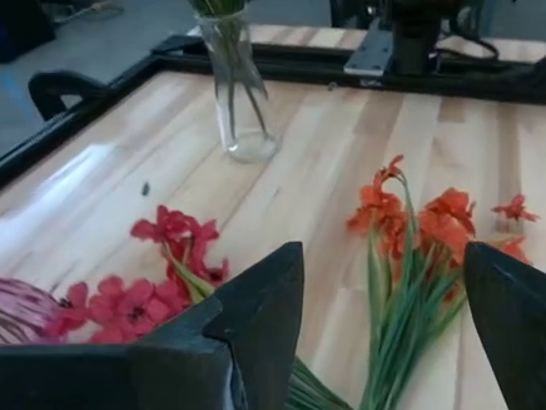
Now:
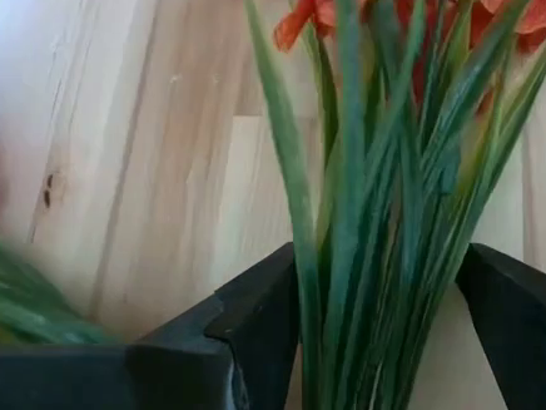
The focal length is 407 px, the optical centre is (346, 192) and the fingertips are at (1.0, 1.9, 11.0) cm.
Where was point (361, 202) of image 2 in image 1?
[400, 314]
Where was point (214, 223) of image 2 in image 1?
[323, 330]
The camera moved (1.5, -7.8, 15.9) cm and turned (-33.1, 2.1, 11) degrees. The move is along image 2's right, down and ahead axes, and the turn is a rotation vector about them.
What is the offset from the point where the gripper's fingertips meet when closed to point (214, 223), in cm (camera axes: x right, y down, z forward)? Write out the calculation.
Match in image 1: (323, 330)
Lens distortion: small
Without the rotation = (323, 330) rotated by (33.1, -2.1, -11) degrees = (312, 93)
Disparity in y = 93 - 223 = -130 px
Pixels from centre = 93 - 192 = -99 px
Depth = (focal length * move down - pixels from centre * move ahead) / disparity = (407 * (-7.8) - (-99) * 15.9) / (-130) = (-3174.6 - (-1574.1)) / (-130) = -1600.5 / (-130) = 12.3 cm
Right of the camera = (x - centre x) * depth / focal length = (214 - 346) * 12.3 / 407 = -4.0 cm
Down from the camera = (y - centre y) * depth / focal length = (223 - 192) * 12.3 / 407 = 0.9 cm
Offset = (right, down, depth) - fingertips = (-4.0, 0.9, 12.3) - (1.0, 1.9, 11.0) = (-5.0, -1.0, 1.3) cm
Between the fingers? no
